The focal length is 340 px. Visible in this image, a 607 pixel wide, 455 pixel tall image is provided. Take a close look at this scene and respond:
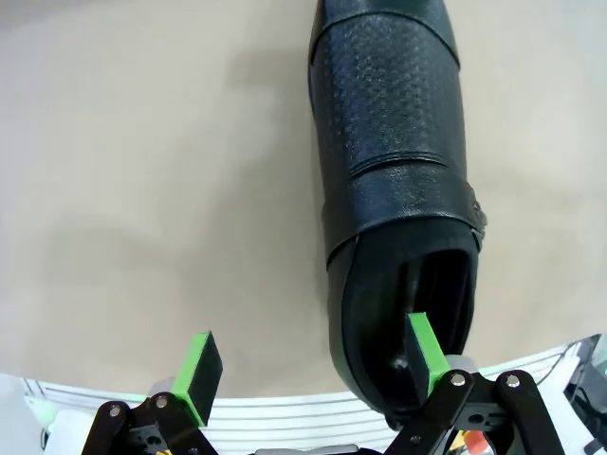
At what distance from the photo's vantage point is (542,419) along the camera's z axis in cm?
7.3

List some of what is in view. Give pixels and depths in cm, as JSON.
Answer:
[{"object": "lone shoe", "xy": [395, 170], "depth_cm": 13.5}]

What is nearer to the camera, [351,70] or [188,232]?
[351,70]

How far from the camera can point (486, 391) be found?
0.088 metres

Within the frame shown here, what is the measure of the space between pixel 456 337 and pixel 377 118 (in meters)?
0.113

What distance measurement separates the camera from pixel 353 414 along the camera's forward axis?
1.587ft

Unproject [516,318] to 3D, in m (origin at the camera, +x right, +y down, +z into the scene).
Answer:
(0.197, 0.079, 0.270)

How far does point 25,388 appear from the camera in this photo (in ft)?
1.368

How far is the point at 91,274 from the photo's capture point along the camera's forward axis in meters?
0.211

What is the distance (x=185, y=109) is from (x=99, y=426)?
0.165m

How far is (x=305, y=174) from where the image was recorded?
0.204 metres

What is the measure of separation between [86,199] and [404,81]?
0.198m

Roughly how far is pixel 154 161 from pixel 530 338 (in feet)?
1.200

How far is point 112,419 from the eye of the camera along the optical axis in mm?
85

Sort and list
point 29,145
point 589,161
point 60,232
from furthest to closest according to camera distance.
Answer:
point 589,161
point 60,232
point 29,145

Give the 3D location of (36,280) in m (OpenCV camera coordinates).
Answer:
(-0.205, 0.036, 0.208)

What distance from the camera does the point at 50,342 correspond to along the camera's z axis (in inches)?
9.00

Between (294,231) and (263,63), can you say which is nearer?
(263,63)
